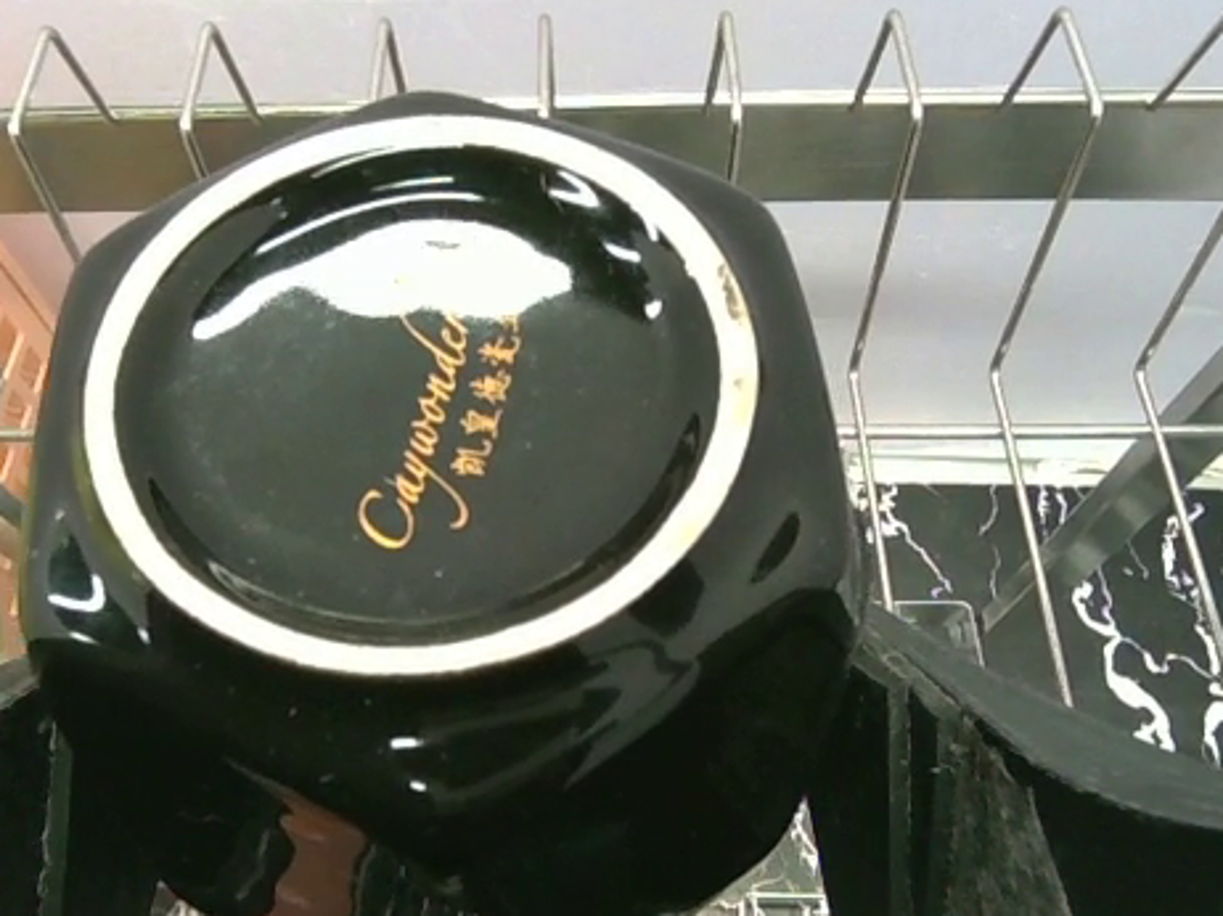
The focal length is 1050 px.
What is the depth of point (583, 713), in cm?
8.3
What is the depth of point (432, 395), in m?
0.091
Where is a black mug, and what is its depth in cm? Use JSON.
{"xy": [443, 567], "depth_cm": 8.4}
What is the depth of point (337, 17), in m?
0.359
